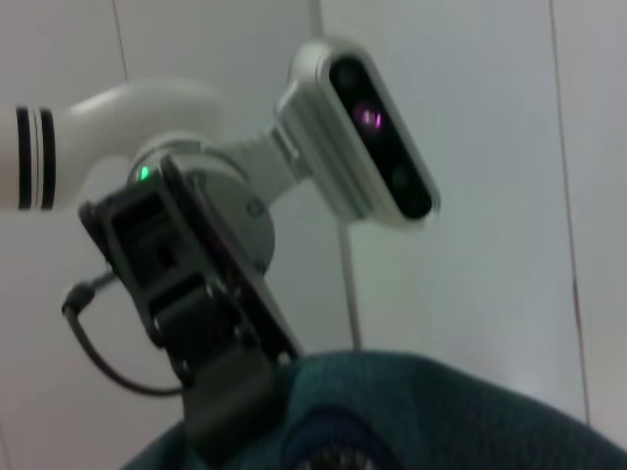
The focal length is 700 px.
Q1. Which has more distance from the camera: pixel <127, 370> or pixel <441, 235>?
A1. pixel <127, 370>

Q2. Which has more distance from the camera: pixel <446, 277> or pixel <155, 33>?
A2. pixel <155, 33>

Q3. Which has more distance from the camera: pixel <512, 65> or pixel <479, 326>?
A3. pixel <479, 326>

